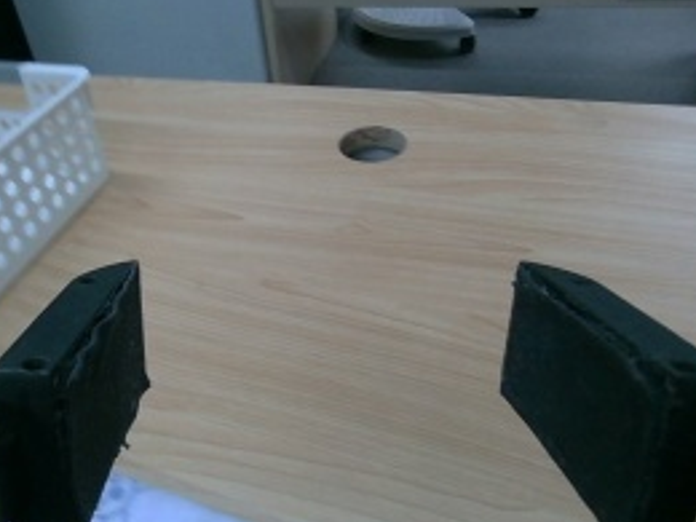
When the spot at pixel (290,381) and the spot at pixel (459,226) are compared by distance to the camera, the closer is the spot at pixel (290,381).
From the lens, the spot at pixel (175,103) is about 503 mm away.
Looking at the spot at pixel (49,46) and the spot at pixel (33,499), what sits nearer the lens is the spot at pixel (33,499).
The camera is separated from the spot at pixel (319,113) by 472 mm.
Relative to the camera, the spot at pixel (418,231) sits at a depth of 357 mm.
